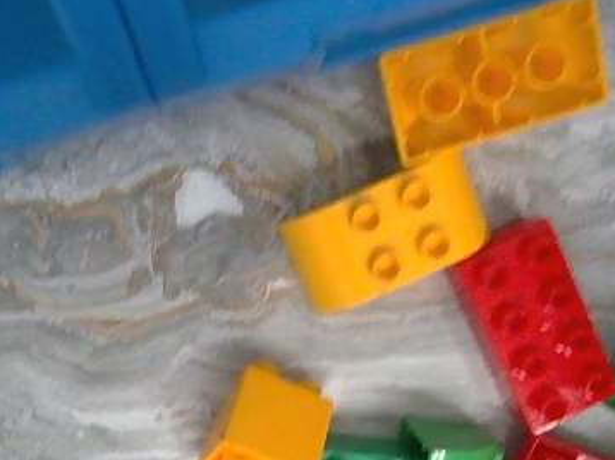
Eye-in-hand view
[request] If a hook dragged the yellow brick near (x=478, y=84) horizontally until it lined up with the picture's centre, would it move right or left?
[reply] left
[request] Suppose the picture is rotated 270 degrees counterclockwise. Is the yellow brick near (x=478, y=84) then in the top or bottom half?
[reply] bottom
